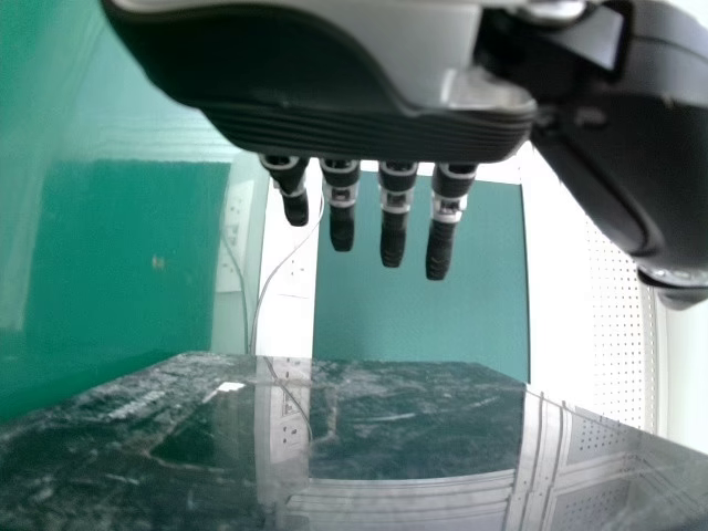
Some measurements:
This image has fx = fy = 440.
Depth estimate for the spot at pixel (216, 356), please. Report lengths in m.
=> 0.375
